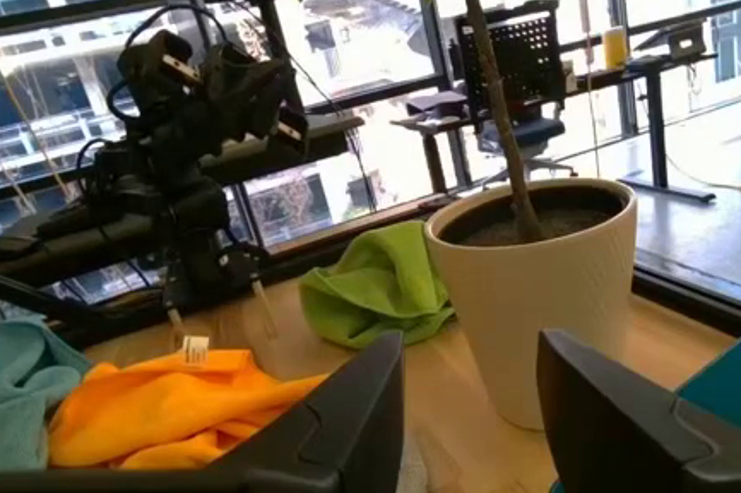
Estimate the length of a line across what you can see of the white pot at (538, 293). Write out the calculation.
Real span ≈ 11.5 cm
Opposite edges: (462, 331), (633, 258)
Span in pixels = √((633 - 462)² + (331 - 258)²) = 186 px
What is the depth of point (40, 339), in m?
0.54
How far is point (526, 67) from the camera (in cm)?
252.5
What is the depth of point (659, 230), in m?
2.81
